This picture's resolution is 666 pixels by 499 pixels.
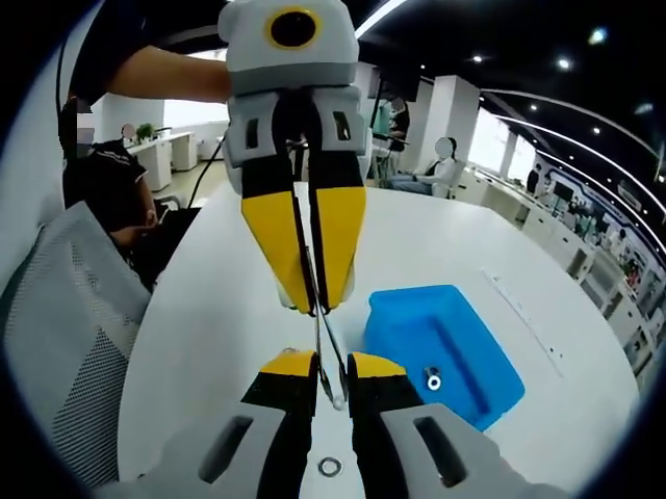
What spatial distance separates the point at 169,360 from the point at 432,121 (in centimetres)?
474.7

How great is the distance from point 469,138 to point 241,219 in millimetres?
4665

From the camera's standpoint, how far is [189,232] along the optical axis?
1.130ft

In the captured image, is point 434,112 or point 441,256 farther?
point 434,112

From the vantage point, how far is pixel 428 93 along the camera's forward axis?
3377 mm

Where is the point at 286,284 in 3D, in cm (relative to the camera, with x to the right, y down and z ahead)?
(-1.8, 1.1, 8.0)

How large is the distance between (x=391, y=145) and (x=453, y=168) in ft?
2.418

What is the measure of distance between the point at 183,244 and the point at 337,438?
0.358 m

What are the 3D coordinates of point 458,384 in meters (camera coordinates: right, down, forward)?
(0.134, 0.142, 0.182)

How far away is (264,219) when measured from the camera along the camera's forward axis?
0.082m

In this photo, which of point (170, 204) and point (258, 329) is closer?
point (258, 329)

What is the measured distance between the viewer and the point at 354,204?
3.41 inches

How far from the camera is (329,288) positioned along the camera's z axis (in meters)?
0.082

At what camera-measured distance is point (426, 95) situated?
339.6 cm

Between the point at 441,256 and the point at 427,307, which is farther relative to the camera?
the point at 441,256

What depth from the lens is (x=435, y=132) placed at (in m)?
3.439

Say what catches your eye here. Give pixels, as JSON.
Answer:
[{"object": "tweezers", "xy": [336, 346]}]

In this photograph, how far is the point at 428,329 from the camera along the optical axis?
248 mm
